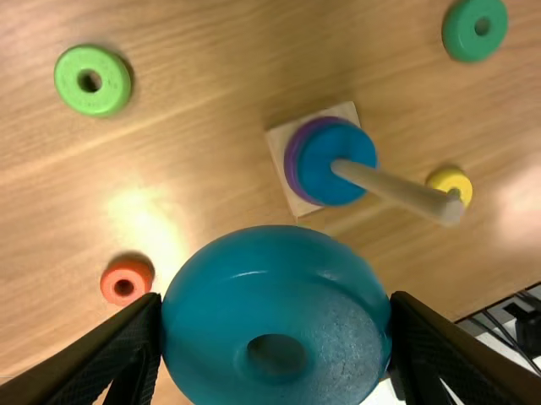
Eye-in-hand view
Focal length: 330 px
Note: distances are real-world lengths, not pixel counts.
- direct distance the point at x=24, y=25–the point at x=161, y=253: 20.9 centimetres
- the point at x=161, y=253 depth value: 31.2 centimetres
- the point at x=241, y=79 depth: 28.5 centimetres
